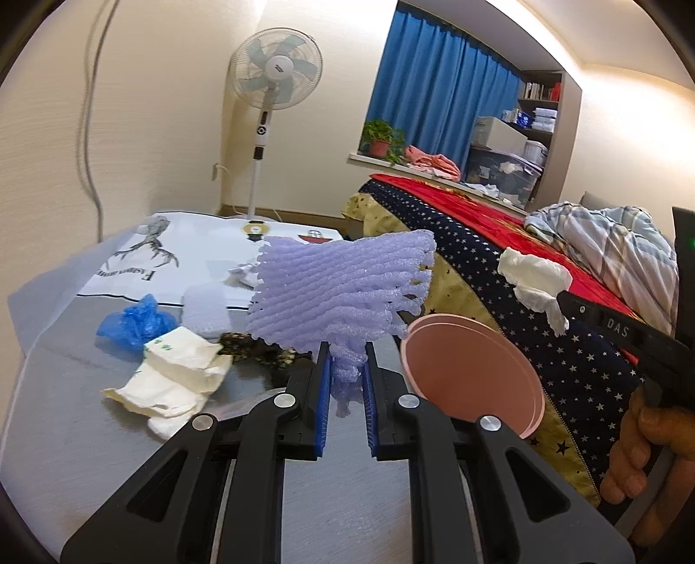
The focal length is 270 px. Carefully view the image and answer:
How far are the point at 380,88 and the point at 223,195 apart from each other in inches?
62.44

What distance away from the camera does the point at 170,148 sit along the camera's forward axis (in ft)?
1.77

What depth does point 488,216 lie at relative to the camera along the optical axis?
82.2 centimetres

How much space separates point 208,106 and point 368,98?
3.238 ft

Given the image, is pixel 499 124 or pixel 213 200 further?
pixel 499 124

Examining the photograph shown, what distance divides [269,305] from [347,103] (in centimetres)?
160.2

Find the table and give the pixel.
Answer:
(87, 456)

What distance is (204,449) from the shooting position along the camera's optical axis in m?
0.05

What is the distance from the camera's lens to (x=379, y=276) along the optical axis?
0.442ft

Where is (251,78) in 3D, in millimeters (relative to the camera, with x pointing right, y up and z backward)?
(-435, 923, -887)

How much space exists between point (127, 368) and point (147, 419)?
69 millimetres

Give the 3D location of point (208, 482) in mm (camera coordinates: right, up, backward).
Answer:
(-35, -50, -47)

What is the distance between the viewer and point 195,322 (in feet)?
0.90

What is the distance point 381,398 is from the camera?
3.15 inches

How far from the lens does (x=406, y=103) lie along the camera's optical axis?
1.94 metres

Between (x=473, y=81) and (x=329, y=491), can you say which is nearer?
(x=329, y=491)

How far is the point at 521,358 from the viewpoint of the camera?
0.38 meters

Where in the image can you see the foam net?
(343, 291)

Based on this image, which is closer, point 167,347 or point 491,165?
point 167,347
